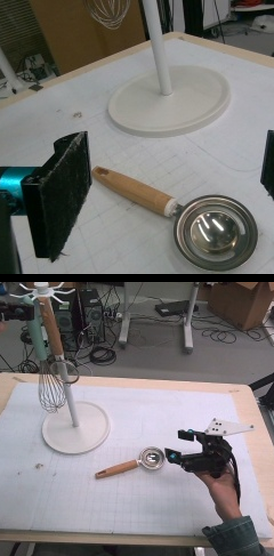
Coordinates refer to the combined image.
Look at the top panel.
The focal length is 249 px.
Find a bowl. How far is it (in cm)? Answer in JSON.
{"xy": [208, 227], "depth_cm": 22.3}
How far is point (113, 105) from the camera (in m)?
0.43
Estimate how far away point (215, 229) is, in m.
0.22
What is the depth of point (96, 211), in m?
0.28
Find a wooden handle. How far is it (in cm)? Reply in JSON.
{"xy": [134, 191], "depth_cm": 26.4}
